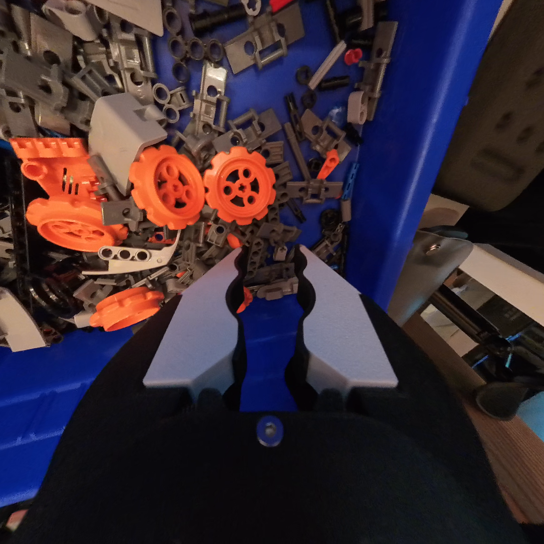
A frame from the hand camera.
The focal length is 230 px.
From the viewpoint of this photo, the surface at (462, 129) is 14 cm away.
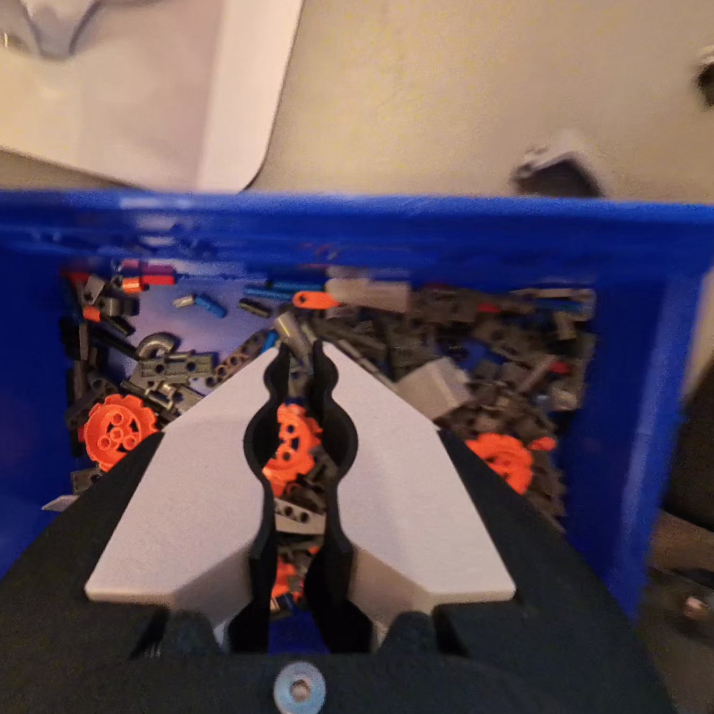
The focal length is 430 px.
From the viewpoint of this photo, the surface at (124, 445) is 20 cm away.
